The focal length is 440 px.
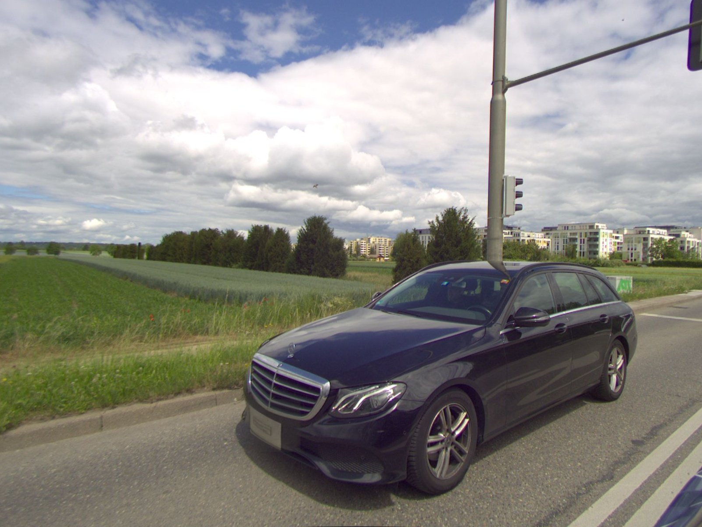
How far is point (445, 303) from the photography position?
16.4ft

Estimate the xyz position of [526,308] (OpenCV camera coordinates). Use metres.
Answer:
(1.74, 0.43, 4.28)

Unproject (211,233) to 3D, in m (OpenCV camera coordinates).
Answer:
(-19.70, -4.07, 62.00)

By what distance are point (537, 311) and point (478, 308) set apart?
0.66 m

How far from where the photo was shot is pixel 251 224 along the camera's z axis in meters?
49.9

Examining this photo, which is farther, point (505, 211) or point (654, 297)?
point (654, 297)

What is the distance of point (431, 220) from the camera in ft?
88.6

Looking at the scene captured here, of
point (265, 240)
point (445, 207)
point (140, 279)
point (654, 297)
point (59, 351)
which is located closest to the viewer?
point (59, 351)

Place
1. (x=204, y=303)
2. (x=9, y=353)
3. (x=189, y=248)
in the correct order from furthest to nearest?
(x=189, y=248) > (x=204, y=303) > (x=9, y=353)

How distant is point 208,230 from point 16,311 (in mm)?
48335

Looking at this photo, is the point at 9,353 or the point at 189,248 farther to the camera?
the point at 189,248

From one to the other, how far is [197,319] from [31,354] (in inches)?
189

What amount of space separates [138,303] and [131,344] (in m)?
9.74

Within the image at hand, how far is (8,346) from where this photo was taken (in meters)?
9.62

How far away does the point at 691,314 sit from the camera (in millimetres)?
11644

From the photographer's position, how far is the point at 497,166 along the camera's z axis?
9.88m

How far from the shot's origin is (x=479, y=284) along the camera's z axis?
4963 millimetres

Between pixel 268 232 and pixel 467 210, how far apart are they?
92.6 ft

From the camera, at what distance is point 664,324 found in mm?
9991

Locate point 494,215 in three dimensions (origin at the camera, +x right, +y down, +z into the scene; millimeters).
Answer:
(3294, -1064, 9886)

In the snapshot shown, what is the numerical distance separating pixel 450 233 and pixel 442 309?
2130 centimetres

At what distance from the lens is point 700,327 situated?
31.8ft

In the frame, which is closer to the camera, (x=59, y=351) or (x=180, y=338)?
(x=59, y=351)
